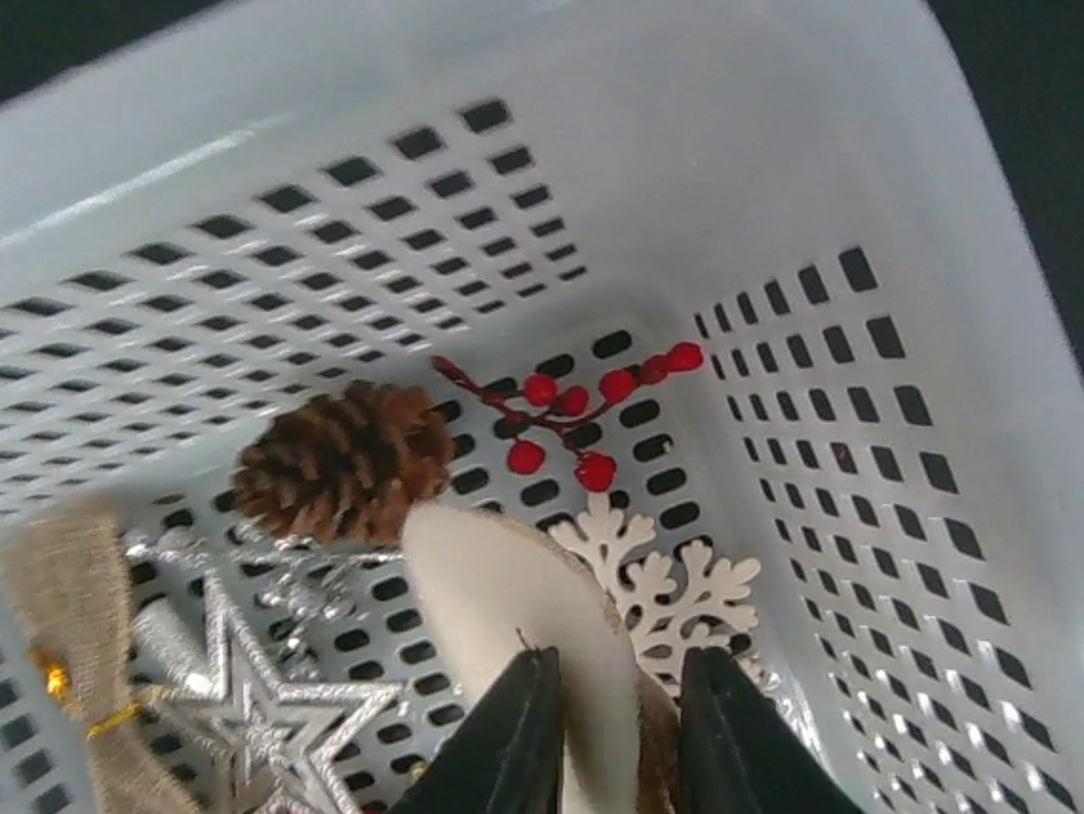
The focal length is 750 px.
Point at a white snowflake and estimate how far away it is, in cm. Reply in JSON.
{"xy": [691, 607], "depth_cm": 19.1}
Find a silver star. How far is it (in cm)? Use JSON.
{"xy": [272, 731], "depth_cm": 19.6}
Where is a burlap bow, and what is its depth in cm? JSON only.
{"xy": [65, 569], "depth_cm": 18.9}
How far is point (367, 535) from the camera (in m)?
0.17
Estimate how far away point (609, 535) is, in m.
0.19
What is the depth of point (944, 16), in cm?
18.3
